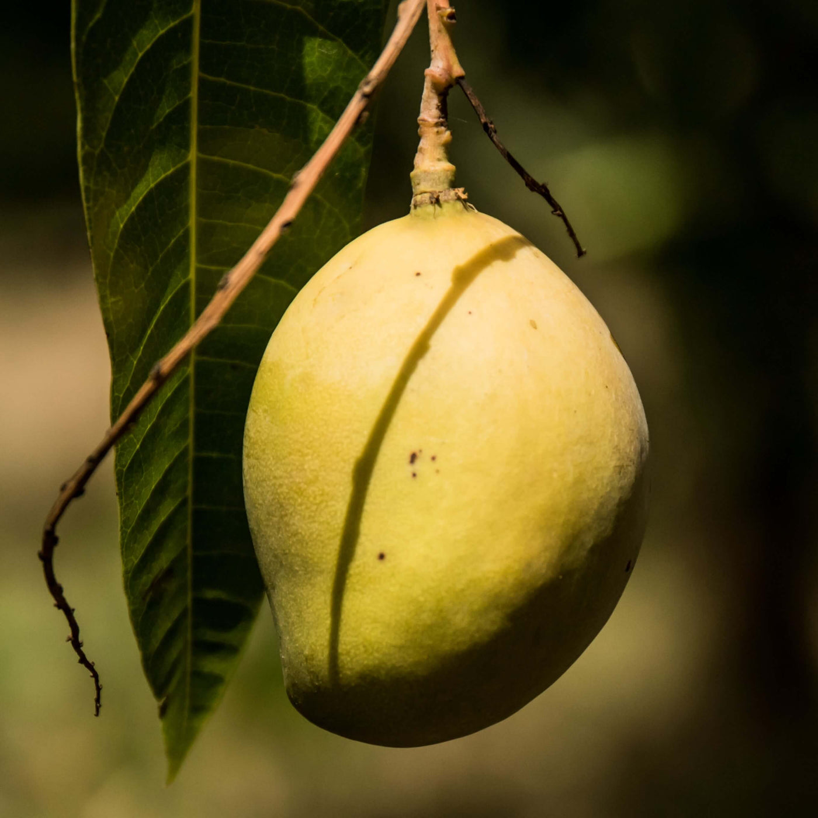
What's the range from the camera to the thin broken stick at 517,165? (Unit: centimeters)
Approximately 26.2 cm.

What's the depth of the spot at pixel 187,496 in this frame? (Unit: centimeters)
Approximately 28.0 cm.

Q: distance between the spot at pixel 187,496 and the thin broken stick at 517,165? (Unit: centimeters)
Approximately 9.1 cm.

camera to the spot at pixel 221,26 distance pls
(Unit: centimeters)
Approximately 25.9 cm.

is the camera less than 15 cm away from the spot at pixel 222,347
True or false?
False.

